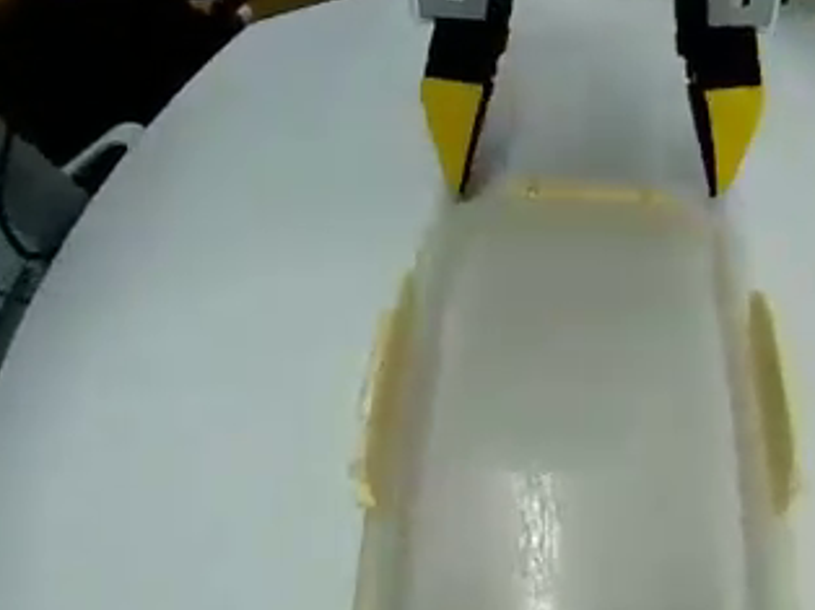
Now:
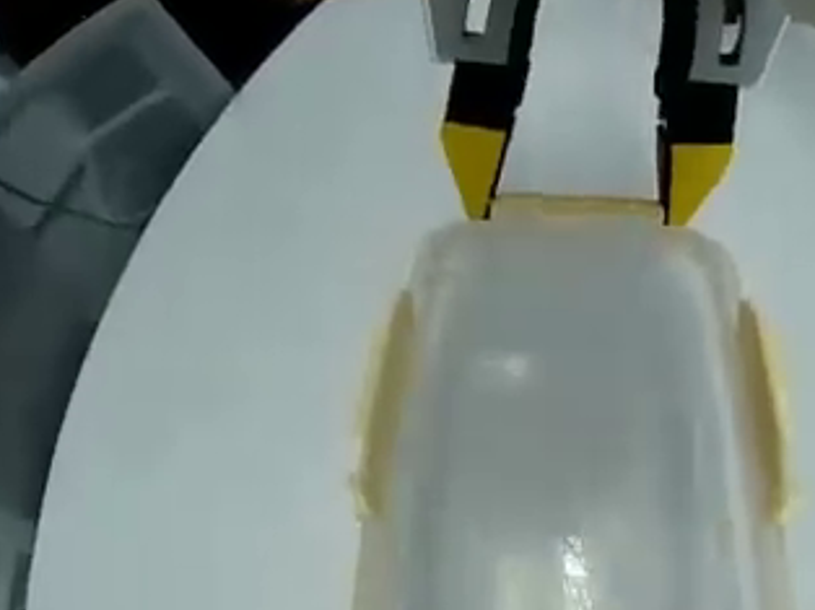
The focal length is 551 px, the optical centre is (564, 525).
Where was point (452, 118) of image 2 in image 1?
moved
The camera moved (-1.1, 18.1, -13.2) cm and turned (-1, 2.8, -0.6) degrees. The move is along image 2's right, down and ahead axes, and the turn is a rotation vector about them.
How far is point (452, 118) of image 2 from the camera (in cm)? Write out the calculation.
Same point in image 1: it moved, so can't triangulate
Depth by eye: about 13.4 cm
